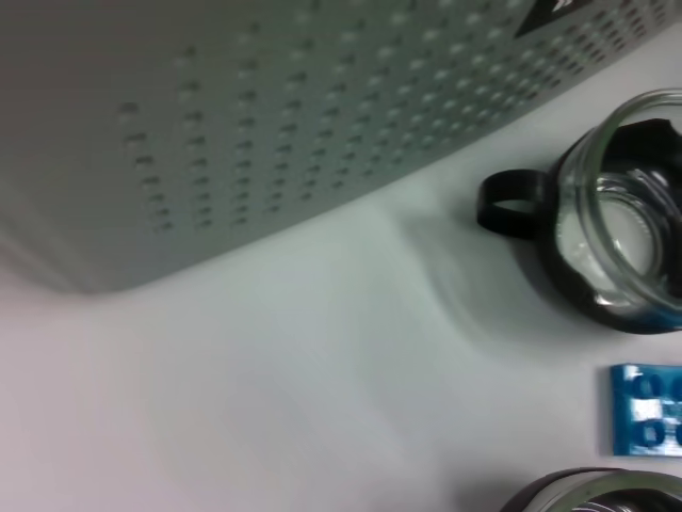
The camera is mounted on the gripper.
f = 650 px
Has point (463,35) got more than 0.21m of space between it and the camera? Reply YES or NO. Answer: NO
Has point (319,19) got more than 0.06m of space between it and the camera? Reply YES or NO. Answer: YES
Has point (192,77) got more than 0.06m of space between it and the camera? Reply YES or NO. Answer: YES
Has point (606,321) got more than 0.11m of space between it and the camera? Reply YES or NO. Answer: YES
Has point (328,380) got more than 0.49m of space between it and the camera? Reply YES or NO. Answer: NO
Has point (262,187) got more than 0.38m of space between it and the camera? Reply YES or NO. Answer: NO
